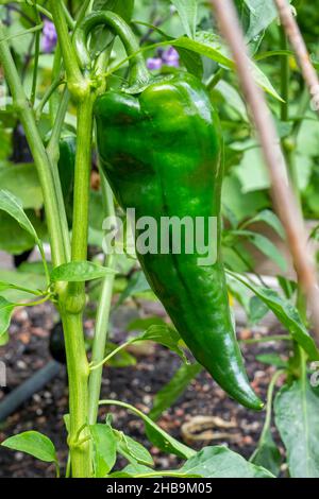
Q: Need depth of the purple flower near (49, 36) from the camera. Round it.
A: About 35 in from the camera.
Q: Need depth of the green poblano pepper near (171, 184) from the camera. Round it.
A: About 19 in from the camera.
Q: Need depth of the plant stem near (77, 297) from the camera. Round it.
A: About 20 in from the camera.
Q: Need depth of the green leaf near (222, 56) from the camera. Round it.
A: About 17 in from the camera.
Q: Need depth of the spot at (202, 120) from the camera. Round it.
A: About 19 in from the camera.
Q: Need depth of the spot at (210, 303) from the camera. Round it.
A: About 20 in from the camera.
